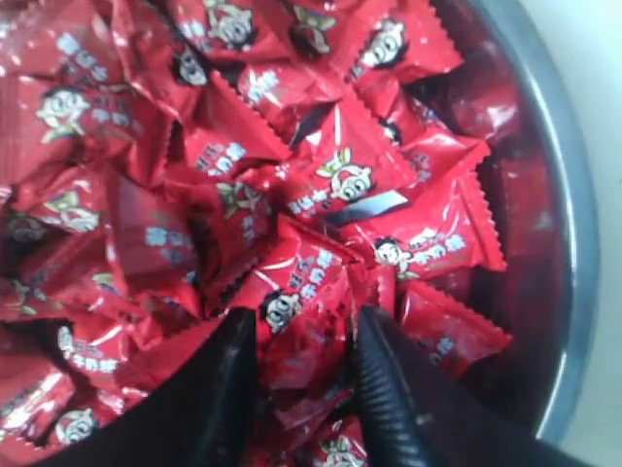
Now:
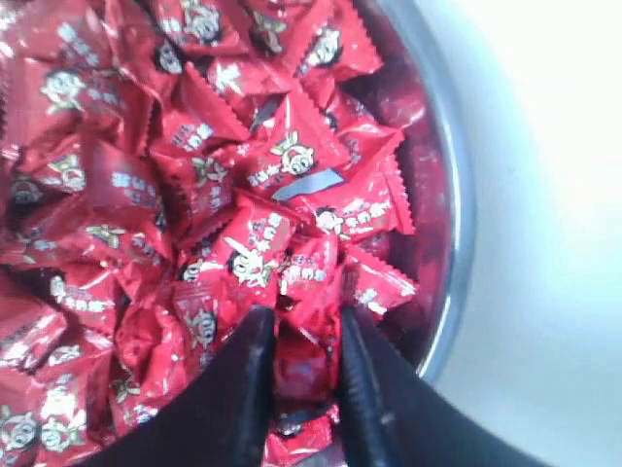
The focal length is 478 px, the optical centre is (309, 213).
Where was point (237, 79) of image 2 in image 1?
[275, 88]
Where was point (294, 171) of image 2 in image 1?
[347, 196]
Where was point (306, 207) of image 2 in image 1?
[361, 238]
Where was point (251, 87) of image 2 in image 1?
[292, 96]
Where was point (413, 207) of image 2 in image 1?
[503, 237]
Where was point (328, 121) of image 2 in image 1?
[389, 133]
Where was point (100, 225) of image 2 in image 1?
[111, 274]
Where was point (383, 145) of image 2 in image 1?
[460, 160]
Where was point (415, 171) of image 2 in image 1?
[504, 191]
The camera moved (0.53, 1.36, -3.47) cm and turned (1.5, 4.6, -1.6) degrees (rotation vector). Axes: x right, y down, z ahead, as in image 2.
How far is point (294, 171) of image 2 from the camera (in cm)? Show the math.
Match in image 1: (347, 196)
Lens distortion: small
With the camera's turn undone = (347, 196) rotated by (-1.5, -4.6, 1.6) degrees = (309, 209)
Disparity in y = 209 − 171 = 38 px
Pixels from centre = 209 − 213 = -4 px
Depth = (focal length × move down − pixels from centre × move ahead) ÷ disparity = (478 × 1.36 − (-4) × (-3.47)) ÷ 38 = (650.08 − 13.88) ÷ 38 = 636.2 ÷ 38 = 16.7 cm
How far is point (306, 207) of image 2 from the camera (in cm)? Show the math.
Match in image 1: (361, 238)
Lens distortion: small
With the camera's turn undone = (361, 238) rotated by (-1.5, -4.6, 1.6) degrees = (322, 251)
Disparity in y = 251 − 207 = 44 px
Pixels from centre = 251 − 213 = 38 px
Depth = (focal length × move down − pixels from centre × move ahead) ÷ disparity = (478 × 1.36 − 38 × (-3.47)) ÷ 44 = (650.08 − (-131.86)) ÷ 44 = 781.94 ÷ 44 = 17.8 cm
